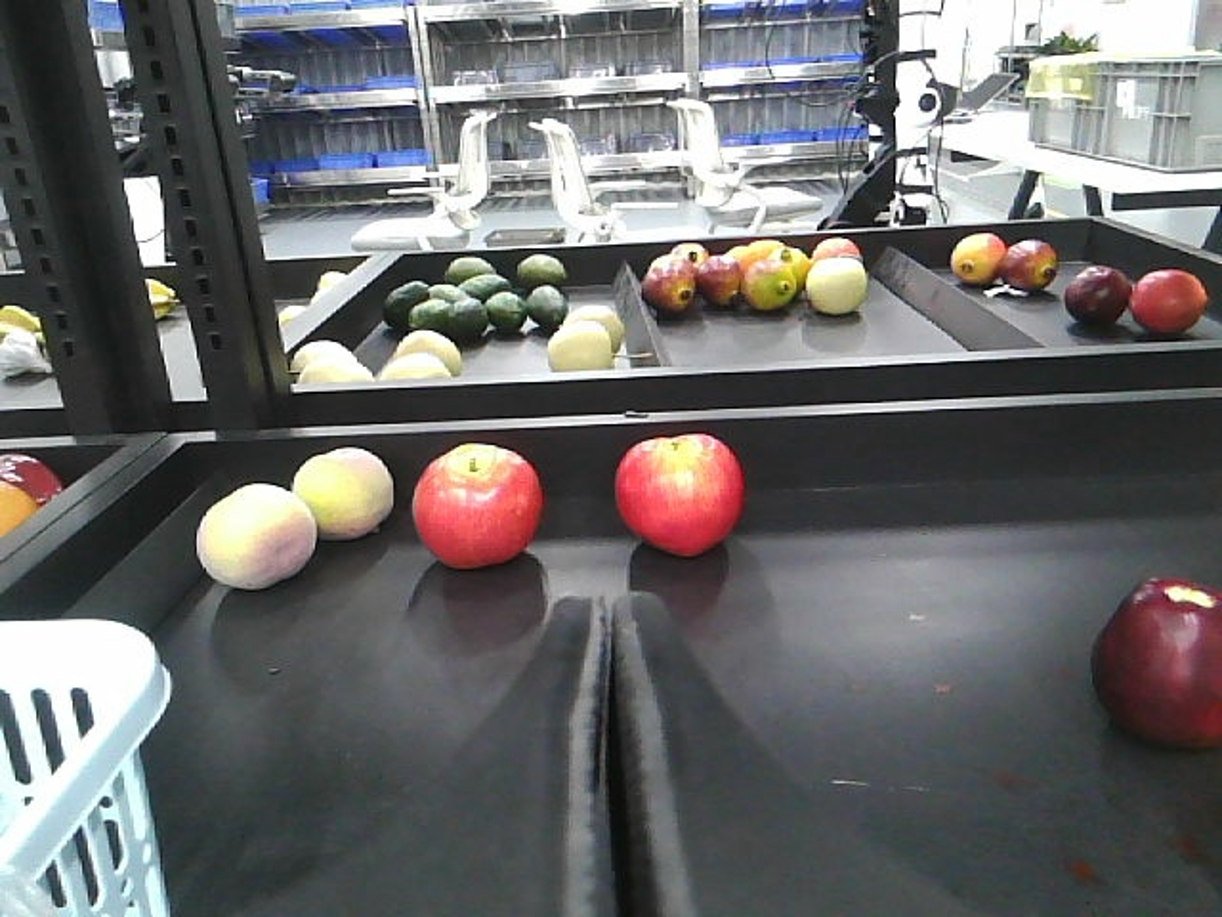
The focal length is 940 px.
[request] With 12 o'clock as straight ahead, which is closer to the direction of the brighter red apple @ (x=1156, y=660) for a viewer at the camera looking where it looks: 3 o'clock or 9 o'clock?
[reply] 3 o'clock
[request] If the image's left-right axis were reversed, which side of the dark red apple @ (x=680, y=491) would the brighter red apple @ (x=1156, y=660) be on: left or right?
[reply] left
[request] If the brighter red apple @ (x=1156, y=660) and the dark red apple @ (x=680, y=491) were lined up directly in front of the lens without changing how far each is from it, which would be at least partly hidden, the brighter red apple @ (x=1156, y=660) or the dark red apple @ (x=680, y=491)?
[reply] the dark red apple
